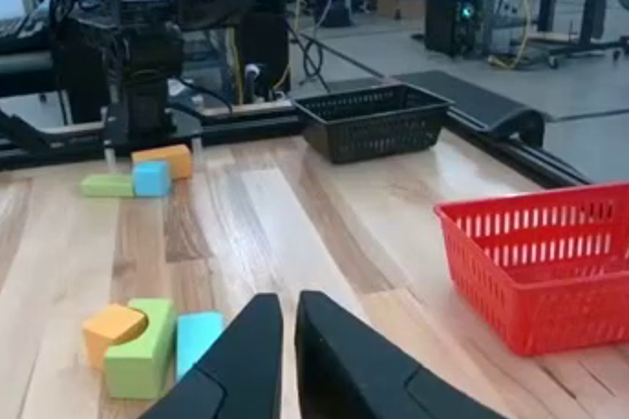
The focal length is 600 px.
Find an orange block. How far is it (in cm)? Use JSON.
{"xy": [117, 324], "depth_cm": 34.2}
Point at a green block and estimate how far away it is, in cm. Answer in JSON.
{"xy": [138, 359], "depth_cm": 32.7}
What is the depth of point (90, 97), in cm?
113.6
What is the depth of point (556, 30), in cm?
373.8
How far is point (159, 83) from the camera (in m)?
0.660
